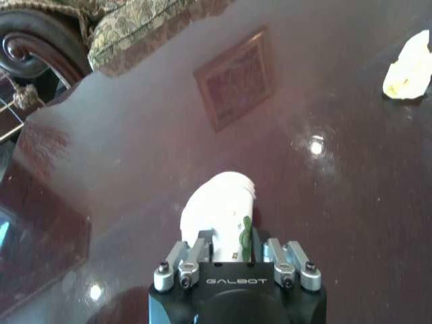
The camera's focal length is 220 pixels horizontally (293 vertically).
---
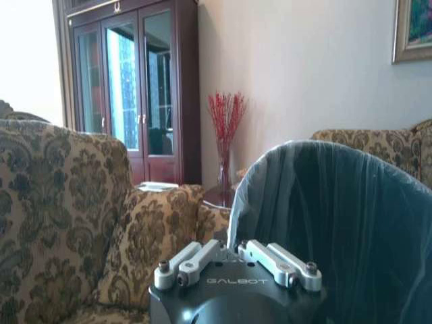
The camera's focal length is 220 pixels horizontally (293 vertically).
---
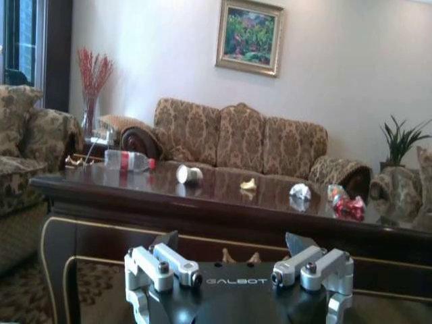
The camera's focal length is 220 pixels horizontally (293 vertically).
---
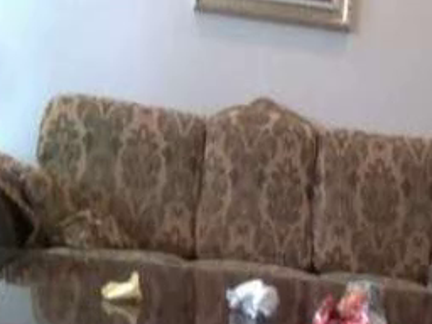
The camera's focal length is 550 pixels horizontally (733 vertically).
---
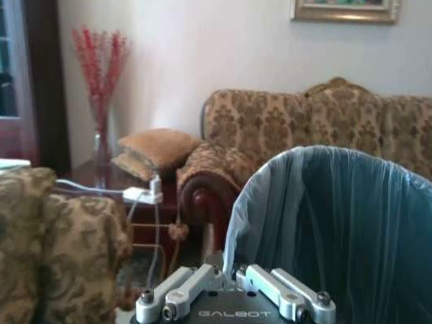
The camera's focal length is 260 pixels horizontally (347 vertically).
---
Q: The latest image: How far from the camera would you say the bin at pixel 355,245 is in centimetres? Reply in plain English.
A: 24.8 cm from the camera.
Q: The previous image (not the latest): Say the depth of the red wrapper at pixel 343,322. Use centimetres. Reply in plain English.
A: 83.1 cm.
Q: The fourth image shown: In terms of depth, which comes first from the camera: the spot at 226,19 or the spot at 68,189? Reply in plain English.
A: the spot at 68,189
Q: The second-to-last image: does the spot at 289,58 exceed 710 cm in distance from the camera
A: Nope.
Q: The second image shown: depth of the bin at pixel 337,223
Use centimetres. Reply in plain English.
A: Roughly 24.5 cm from the viewpoint.
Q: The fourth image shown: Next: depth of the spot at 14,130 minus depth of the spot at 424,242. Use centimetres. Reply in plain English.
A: I'd say 62.6 cm.
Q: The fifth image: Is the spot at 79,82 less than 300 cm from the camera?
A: Yep.
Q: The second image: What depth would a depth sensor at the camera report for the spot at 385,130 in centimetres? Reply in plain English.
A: The depth is 167.4 cm.
